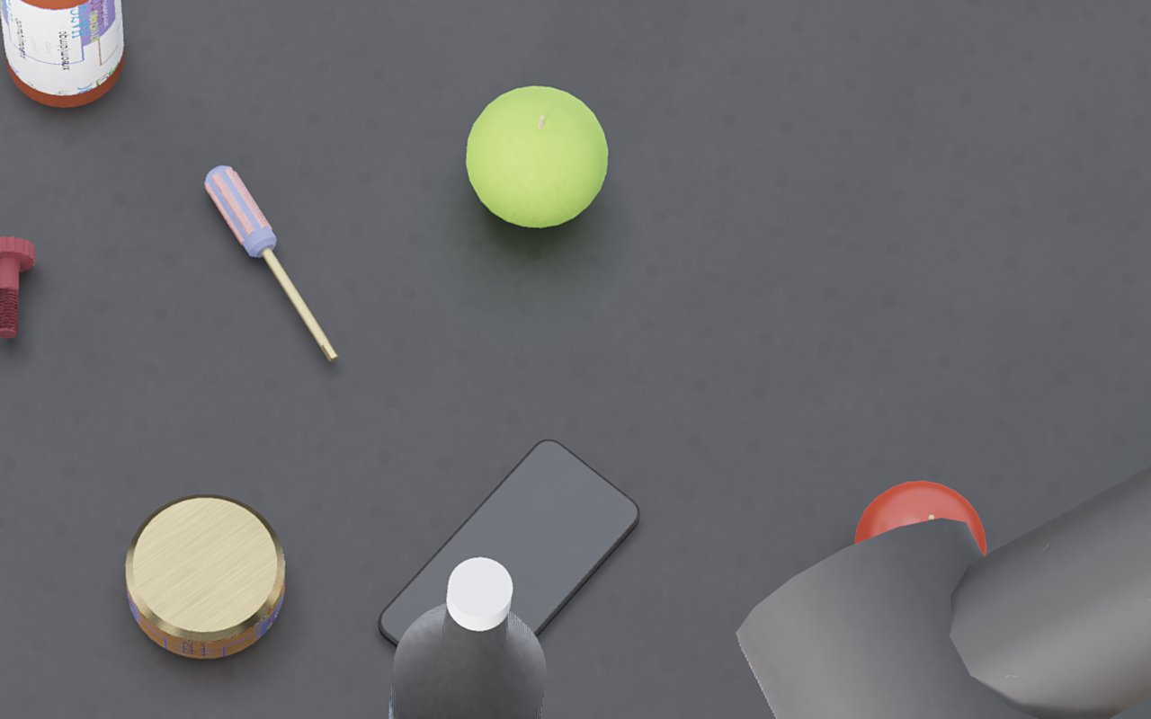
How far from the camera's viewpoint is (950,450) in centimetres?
230.8

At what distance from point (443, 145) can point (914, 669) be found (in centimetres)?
85.7

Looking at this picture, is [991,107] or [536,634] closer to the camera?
[536,634]

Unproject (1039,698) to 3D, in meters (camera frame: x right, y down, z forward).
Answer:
(0.176, 0.129, 1.568)

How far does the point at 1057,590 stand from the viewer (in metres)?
1.563

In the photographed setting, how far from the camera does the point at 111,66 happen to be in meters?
2.347

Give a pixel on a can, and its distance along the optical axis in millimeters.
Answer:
[205,576], 2210 millimeters

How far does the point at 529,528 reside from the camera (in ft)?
7.423

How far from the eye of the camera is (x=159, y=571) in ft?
7.248

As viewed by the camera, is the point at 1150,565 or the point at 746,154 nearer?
the point at 1150,565

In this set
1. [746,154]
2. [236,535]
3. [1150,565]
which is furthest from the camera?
[746,154]

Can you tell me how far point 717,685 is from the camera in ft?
7.351

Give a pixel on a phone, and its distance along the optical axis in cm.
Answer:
[530,537], 226.0 cm

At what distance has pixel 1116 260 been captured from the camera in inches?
93.06

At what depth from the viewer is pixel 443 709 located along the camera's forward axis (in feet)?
6.587

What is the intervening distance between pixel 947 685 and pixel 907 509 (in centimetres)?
65.7

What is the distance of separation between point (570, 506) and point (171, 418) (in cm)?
22.6

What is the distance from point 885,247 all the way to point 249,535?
0.409 meters

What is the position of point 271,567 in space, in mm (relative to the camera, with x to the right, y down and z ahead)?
(-163, 112, 2214)
